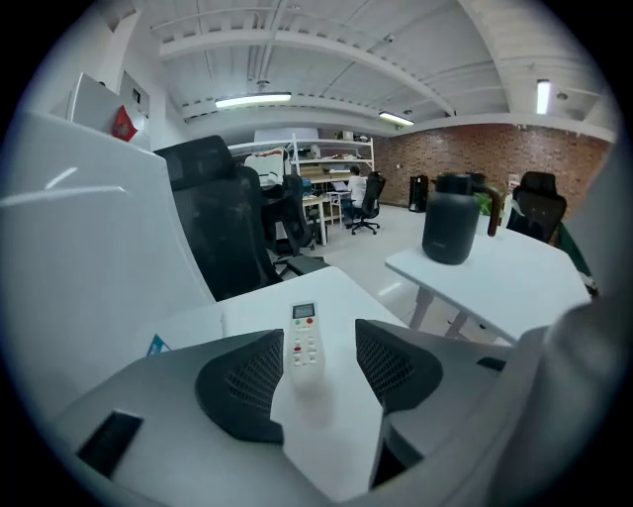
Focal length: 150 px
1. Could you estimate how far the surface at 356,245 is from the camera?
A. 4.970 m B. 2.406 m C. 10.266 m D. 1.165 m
B. 2.406 m
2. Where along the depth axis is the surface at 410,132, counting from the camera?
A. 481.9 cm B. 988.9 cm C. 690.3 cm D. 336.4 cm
D. 336.4 cm
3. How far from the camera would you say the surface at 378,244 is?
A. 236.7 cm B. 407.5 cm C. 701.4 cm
A. 236.7 cm
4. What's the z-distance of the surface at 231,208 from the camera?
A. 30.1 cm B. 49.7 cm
B. 49.7 cm
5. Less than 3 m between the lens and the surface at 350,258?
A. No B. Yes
B. Yes
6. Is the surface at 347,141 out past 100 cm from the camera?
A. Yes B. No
A. Yes
